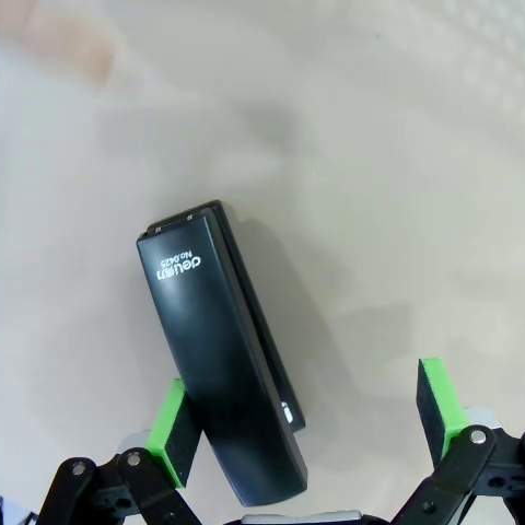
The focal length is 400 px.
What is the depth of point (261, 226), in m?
0.168
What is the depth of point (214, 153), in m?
0.158
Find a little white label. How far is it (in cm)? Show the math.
Position in the image: (185, 261)
Edges: (156, 272), (198, 256)
Apparent span = sqrt((198 - 156)^2 + (272 - 256)^2) = 45 px
Physical span: about 1.6 cm
Distance from the camera = focal length * physical span / apparent span = 400 * 1.6 / 45 = 14.2 cm
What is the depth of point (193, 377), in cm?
13.2
